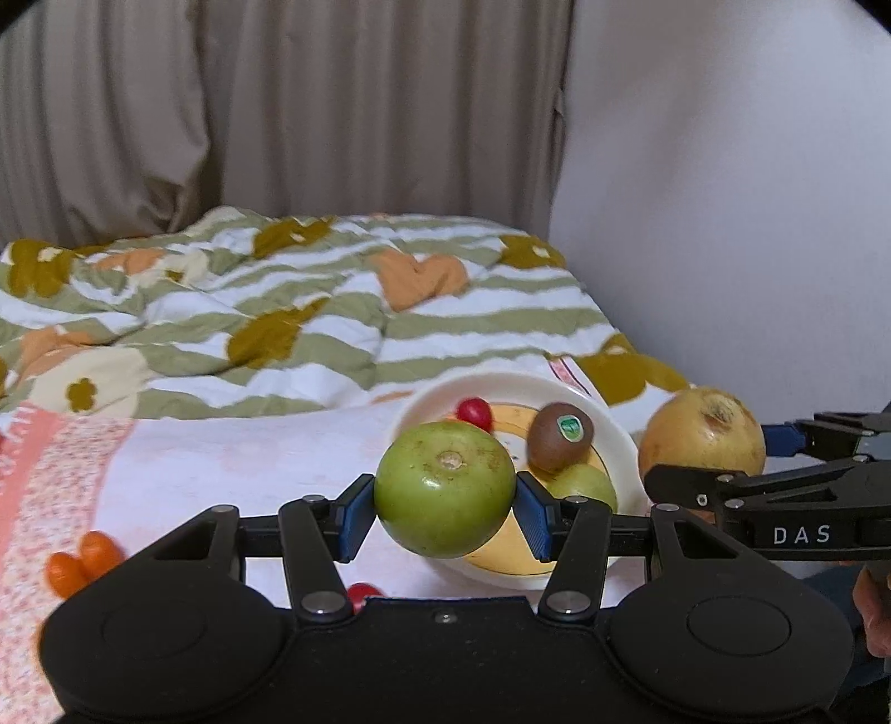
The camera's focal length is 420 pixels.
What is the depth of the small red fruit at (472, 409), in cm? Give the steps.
Real size ≈ 2.9 cm
Edge pixels: (459, 404), (492, 418)
Apparent size = √((492 − 459)² + (418 − 404)²) = 36 px
Depth = focal length × real size / apparent size = 420 × 2.9 / 36 = 33.8 cm
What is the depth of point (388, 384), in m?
0.662
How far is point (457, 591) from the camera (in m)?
0.250
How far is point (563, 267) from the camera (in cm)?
105.5
